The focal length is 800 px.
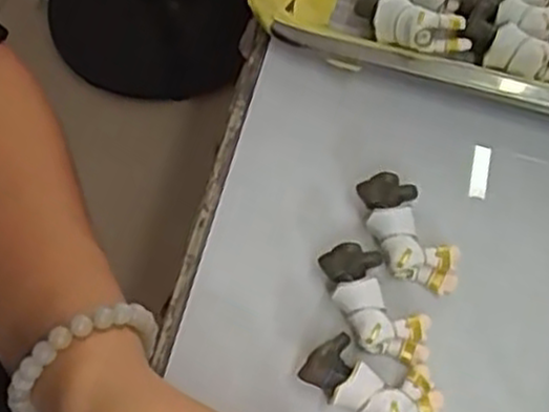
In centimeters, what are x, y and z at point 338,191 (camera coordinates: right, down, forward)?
(2.7, -0.6, 34.3)

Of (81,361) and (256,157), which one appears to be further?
(256,157)

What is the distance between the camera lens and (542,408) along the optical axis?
301 millimetres

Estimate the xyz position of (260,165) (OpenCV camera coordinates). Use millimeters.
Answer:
(-6, -18, 358)

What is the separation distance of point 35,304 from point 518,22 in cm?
23.7

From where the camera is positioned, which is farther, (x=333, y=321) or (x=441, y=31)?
(x=441, y=31)

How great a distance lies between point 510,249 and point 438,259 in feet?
0.129

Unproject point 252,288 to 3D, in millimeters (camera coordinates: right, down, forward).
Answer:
(-9, 33, 325)

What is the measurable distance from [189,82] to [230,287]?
1396 mm

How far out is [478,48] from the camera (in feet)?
1.175

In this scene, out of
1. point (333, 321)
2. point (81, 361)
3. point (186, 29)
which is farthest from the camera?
point (186, 29)

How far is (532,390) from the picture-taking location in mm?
305

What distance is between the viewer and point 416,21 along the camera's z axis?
13.68 inches

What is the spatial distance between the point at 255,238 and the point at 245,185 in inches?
1.08

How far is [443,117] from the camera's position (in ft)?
1.223

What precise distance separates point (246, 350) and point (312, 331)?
0.088 feet

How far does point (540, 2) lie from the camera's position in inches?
14.58

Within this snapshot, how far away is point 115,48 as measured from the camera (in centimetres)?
175.5

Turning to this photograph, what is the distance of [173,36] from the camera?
161.5cm

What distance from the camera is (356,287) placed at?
297mm

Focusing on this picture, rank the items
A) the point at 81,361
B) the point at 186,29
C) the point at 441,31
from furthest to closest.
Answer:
the point at 186,29 > the point at 441,31 > the point at 81,361

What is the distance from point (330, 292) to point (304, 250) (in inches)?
0.89
